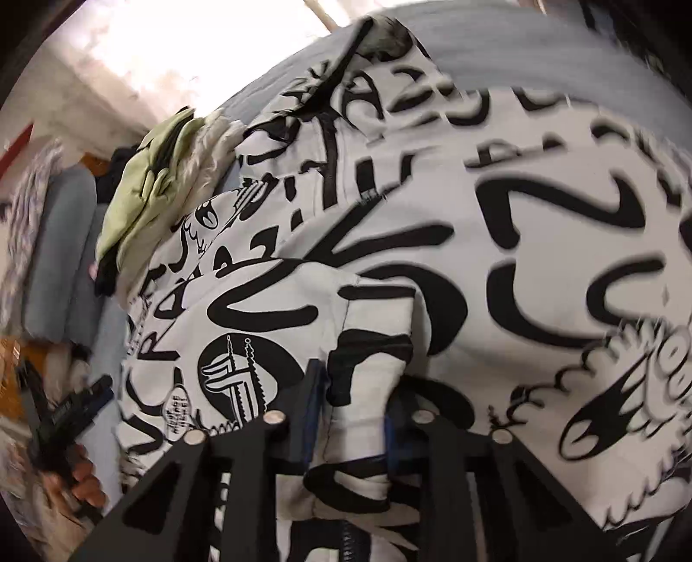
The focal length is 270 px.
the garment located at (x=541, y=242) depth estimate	10 cm
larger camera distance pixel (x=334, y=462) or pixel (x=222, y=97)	Pixel (x=222, y=97)
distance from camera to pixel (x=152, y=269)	28 cm
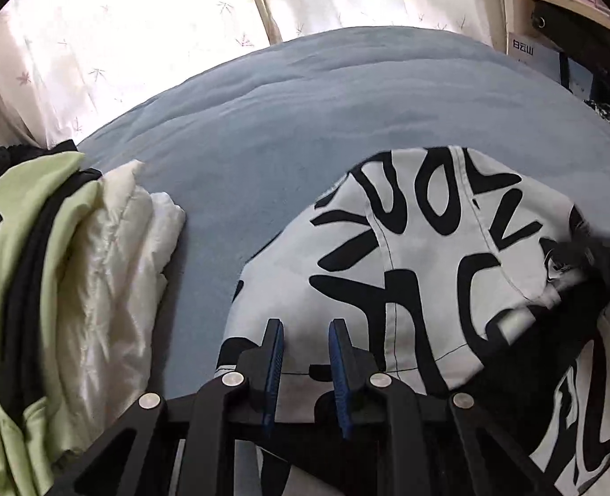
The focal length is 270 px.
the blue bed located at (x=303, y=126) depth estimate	28 cm
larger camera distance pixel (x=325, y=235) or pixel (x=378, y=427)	Pixel (x=325, y=235)
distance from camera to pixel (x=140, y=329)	15 cm
